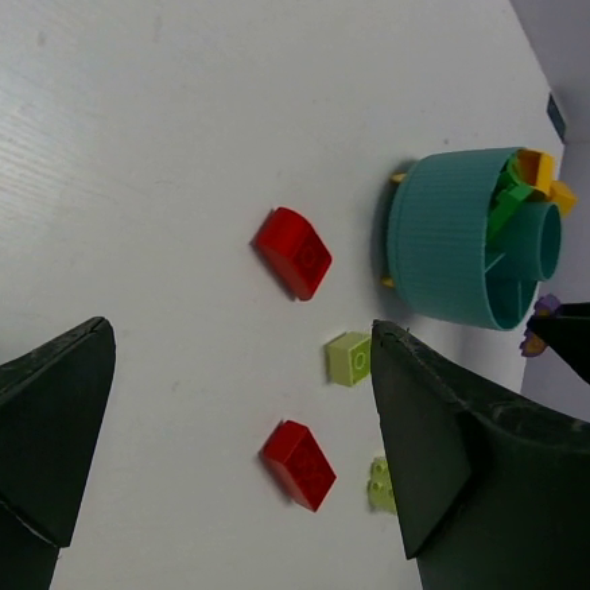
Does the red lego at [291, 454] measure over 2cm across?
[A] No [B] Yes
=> [B]
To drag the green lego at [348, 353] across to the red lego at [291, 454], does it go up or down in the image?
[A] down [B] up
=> [A]
